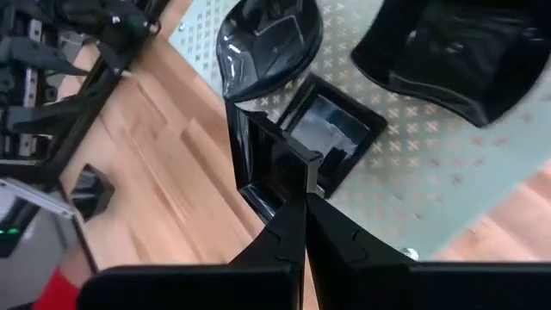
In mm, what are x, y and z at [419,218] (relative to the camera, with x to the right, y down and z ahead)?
(88, 39, 173)

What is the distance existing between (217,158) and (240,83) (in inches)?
9.08

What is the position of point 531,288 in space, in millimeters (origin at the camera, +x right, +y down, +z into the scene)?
(32, 17, 35)

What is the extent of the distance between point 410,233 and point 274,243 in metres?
0.140

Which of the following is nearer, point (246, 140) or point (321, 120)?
point (246, 140)

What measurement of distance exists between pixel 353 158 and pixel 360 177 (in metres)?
0.014

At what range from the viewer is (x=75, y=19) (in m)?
0.443

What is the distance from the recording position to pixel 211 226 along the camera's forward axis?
421 mm

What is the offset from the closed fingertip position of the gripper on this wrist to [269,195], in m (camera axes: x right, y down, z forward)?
(-0.015, 0.001, 0.023)

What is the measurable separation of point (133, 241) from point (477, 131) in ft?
1.756

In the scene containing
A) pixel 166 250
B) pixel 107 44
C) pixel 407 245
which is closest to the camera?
pixel 407 245

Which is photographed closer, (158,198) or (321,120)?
(321,120)

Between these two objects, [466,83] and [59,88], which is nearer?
[466,83]

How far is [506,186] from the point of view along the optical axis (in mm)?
154

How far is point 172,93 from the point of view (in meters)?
0.491

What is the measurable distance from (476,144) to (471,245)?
15.7 centimetres

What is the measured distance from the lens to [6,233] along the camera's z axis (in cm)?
68.3

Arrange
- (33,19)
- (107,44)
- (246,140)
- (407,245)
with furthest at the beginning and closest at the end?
(107,44) > (33,19) > (407,245) > (246,140)

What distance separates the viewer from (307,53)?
0.196 m

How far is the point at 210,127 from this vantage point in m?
0.442

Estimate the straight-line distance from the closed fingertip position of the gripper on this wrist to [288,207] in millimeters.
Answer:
22

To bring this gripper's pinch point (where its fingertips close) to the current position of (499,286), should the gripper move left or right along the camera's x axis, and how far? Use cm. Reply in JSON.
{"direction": "right", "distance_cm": 1.8}

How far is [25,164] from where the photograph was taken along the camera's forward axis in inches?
22.97

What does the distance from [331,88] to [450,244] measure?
4.95 inches

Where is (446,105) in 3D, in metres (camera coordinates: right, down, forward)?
(0.088, -0.026, 0.146)

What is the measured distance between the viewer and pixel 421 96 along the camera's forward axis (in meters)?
0.155

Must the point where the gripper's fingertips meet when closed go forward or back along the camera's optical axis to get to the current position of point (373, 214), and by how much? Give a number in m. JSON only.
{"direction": "forward", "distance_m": 0.076}
